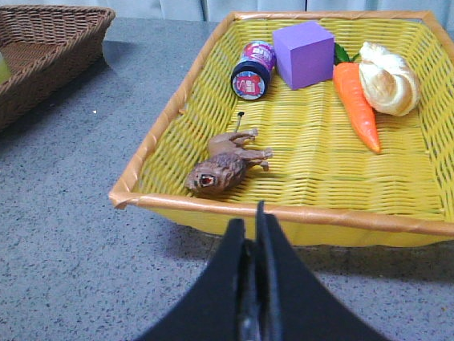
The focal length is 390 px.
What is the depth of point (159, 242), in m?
0.335
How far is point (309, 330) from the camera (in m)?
0.063
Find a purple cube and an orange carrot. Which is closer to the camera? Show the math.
Purple cube: pixel (303, 53), depth ≈ 48.0 cm
Orange carrot: pixel (357, 103), depth ≈ 43.6 cm
Comparison: 43.6 < 48.0
Answer: orange carrot
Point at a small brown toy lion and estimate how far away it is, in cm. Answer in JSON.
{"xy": [228, 163], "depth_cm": 34.4}
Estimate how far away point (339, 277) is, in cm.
30.1
